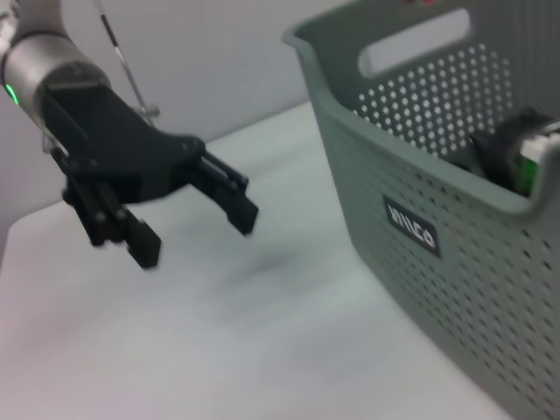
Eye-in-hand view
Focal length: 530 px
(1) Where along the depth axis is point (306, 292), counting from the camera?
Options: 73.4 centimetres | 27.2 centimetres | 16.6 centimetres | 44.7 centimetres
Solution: 44.7 centimetres
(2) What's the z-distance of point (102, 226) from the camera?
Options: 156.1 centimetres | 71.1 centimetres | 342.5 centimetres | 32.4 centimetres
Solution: 32.4 centimetres
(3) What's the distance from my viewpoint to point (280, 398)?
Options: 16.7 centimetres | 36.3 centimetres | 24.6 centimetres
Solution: 36.3 centimetres
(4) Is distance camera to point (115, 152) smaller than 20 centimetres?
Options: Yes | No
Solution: No
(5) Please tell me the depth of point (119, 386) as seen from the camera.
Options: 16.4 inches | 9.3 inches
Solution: 16.4 inches
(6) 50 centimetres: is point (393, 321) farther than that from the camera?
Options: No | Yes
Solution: No
